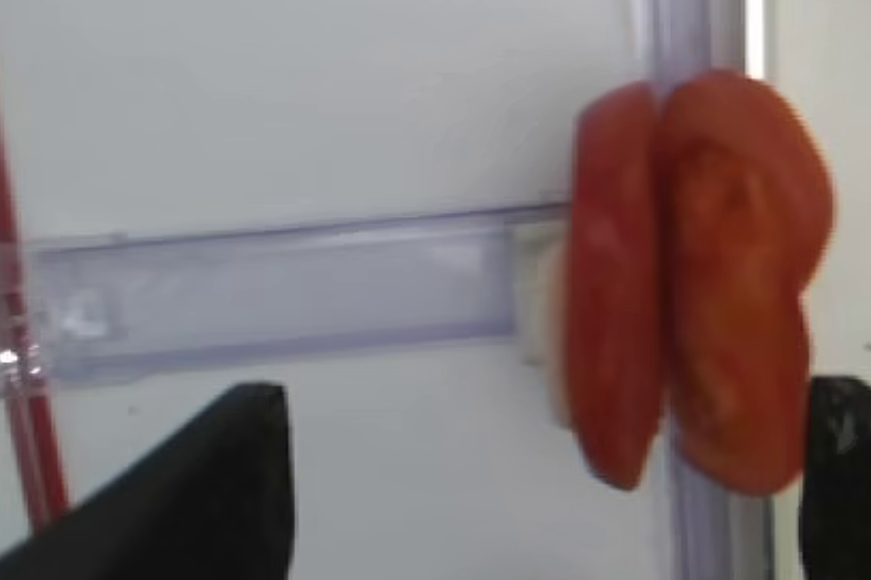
Give me the longest visible dimension of the tomato slice seen at (x=611, y=337).
1) 7.8 cm 2) 14.5 cm
Answer: 1)
Would you say the tomato slice seen at (x=611, y=337) is wider than 3 cm?
1) Yes 2) No
Answer: 2)
Tell me the distance from the viewpoint to the tomato slice seen at (x=611, y=337).
1) 42.4 cm 2) 19.7 cm 3) 9.2 cm 4) 4.3 cm
Answer: 2)
